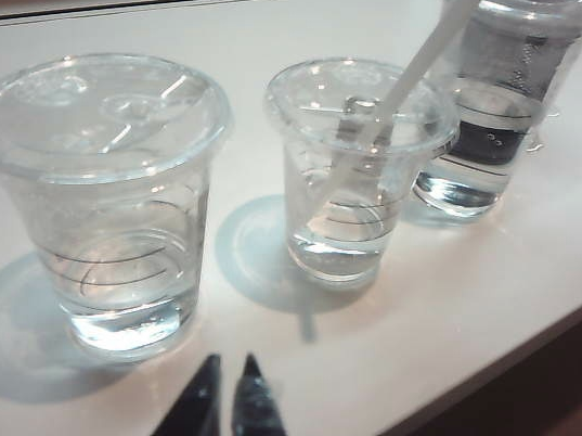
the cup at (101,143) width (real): 8.4cm
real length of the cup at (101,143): 12.8cm
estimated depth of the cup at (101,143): 17.7cm
